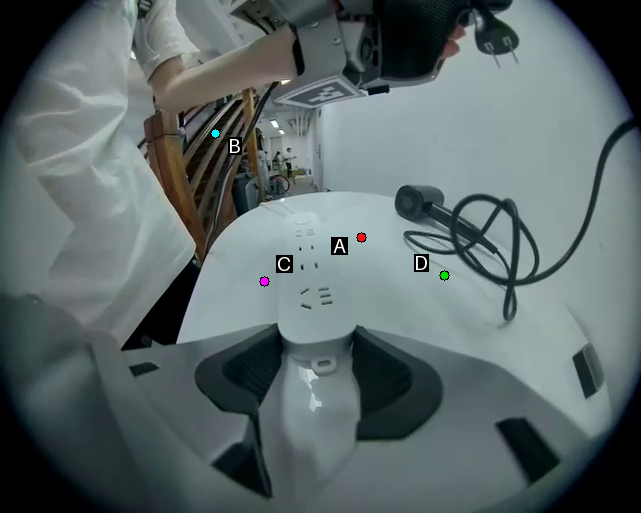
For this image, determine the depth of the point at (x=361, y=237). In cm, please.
Approximately 23.6 cm
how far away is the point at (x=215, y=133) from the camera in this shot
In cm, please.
Approximately 116.6 cm
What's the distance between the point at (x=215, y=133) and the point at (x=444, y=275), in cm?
Approximately 210.4 cm
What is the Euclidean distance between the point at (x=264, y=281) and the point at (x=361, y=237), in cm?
Approximately 15.7 cm
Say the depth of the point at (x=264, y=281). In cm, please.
Approximately 16.2 cm
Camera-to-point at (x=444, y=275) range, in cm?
Approximately 15.9 cm
